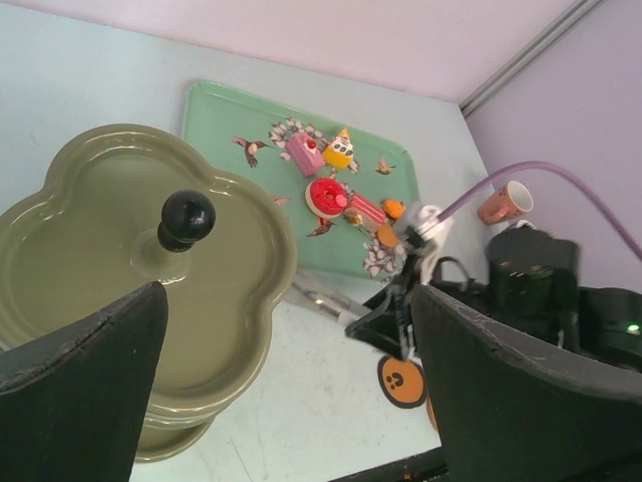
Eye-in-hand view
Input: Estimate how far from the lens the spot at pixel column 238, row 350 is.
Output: 282mm
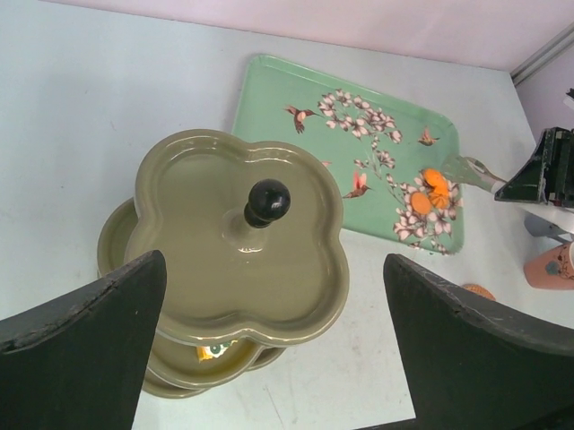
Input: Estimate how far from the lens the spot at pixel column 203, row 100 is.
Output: 653mm
